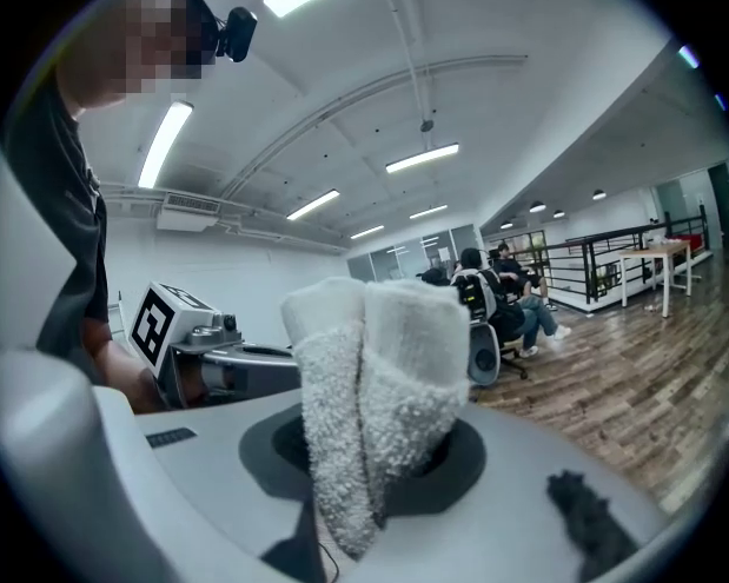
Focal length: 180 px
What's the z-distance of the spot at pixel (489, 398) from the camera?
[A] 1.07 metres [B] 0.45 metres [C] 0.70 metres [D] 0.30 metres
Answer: [A] 1.07 metres
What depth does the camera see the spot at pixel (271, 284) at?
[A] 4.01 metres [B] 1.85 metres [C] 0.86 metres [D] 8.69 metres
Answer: [A] 4.01 metres
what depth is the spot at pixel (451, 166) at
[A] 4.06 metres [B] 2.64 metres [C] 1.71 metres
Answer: [A] 4.06 metres
